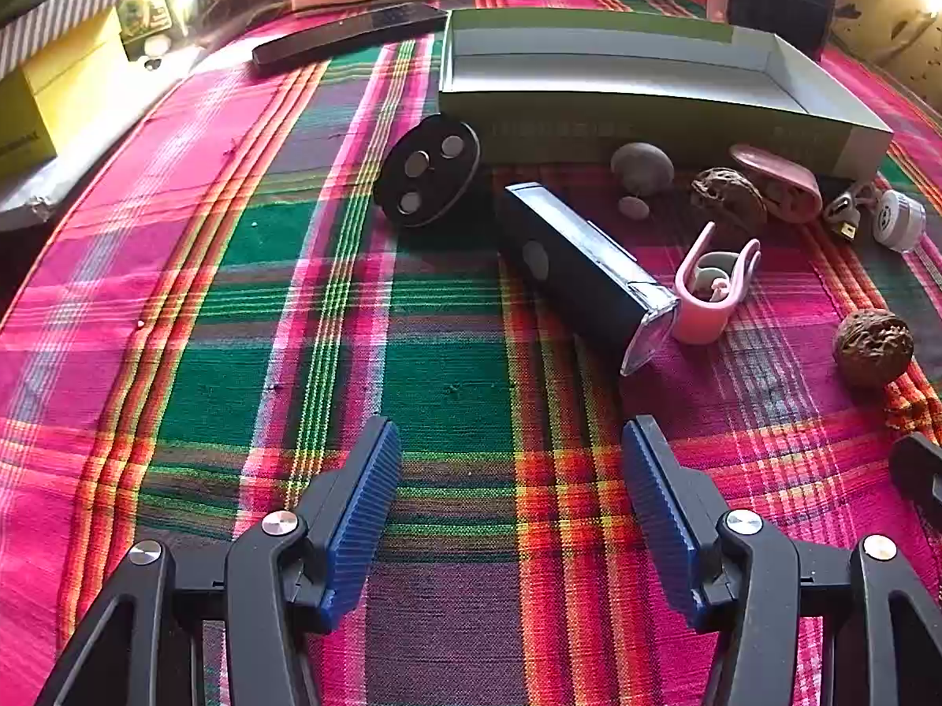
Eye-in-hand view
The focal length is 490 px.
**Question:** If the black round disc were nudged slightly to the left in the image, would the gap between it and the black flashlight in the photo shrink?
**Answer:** no

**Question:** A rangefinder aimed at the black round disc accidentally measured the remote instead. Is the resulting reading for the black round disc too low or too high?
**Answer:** too high

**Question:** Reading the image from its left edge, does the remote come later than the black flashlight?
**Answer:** no

